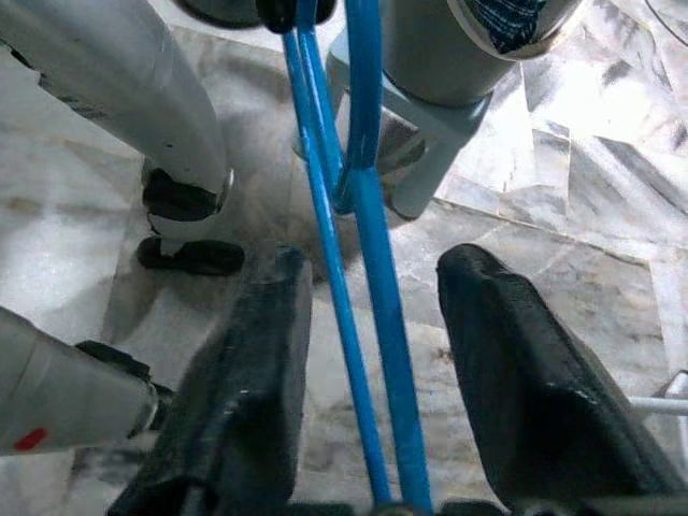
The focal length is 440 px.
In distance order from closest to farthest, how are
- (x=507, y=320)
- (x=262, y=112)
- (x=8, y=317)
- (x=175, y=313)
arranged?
(x=507, y=320), (x=8, y=317), (x=175, y=313), (x=262, y=112)

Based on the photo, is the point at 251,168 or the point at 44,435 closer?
the point at 44,435

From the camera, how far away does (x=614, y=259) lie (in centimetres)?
109.9

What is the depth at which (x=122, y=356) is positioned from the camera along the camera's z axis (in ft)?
1.451

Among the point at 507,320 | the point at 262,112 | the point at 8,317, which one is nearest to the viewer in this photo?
the point at 507,320

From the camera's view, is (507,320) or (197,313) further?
(197,313)

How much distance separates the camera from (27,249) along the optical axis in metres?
0.767

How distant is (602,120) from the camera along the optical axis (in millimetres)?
1252

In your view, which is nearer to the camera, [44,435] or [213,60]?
[44,435]

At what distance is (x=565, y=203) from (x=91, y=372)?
3.650 feet

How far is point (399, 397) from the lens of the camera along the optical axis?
76mm

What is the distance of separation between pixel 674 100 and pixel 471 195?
87.4 cm

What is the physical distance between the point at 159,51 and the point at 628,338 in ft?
3.738

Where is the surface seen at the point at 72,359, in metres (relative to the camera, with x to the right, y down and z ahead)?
(-0.210, 0.083, 0.334)

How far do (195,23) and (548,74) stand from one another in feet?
3.205

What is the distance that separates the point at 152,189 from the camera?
46.3 cm

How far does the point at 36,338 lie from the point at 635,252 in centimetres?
127.7

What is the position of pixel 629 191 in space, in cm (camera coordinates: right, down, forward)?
(78.4, -16.6, 118.6)

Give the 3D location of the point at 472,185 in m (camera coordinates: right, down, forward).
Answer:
(0.315, -0.164, 1.061)

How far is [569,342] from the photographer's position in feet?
0.210

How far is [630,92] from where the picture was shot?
1328 millimetres

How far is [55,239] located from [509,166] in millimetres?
1019

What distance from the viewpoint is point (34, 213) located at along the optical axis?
0.793m
